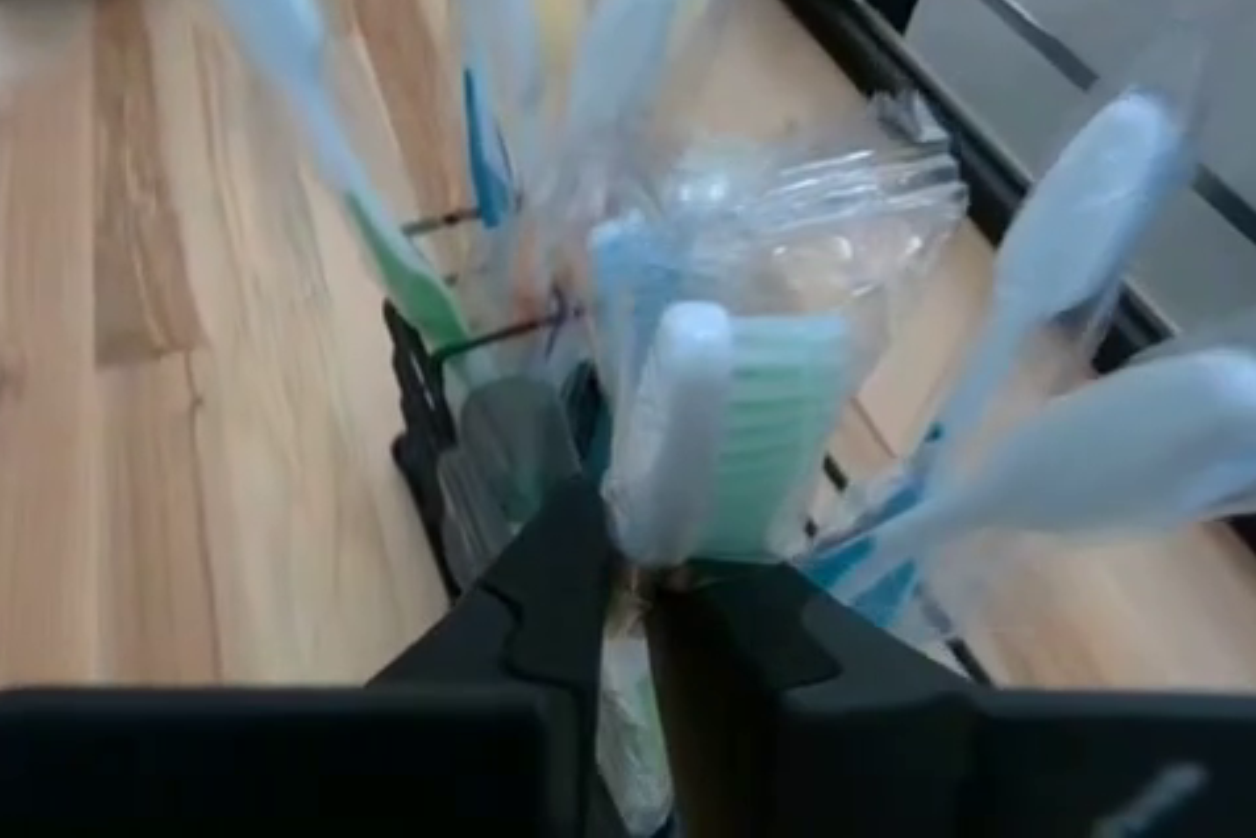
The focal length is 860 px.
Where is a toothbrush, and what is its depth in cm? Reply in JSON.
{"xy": [1138, 454], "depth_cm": 8.2}
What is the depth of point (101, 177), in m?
0.369
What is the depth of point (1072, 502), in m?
0.091
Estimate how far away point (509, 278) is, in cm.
19.1
